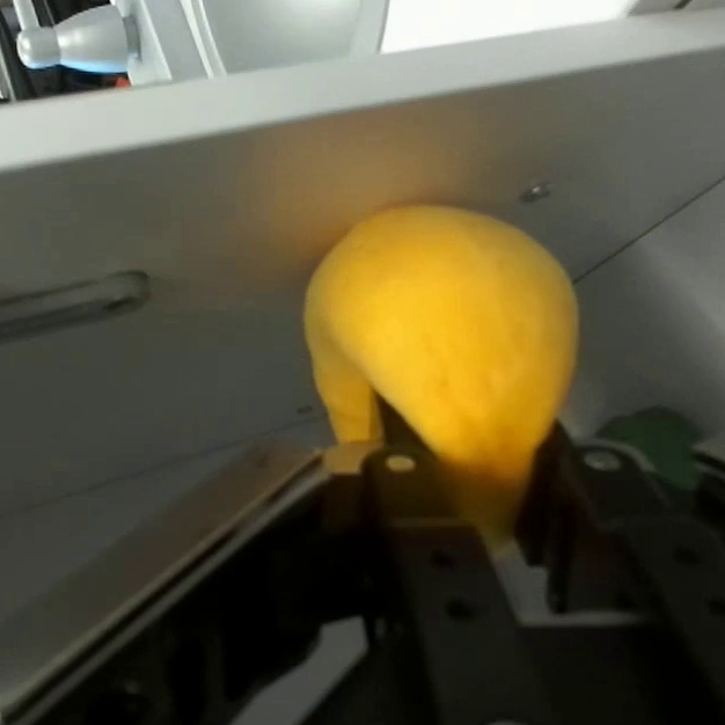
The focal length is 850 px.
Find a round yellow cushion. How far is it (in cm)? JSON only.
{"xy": [448, 308], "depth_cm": 14.2}
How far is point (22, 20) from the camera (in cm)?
35.9
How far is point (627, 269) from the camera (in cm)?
27.0
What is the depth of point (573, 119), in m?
0.158
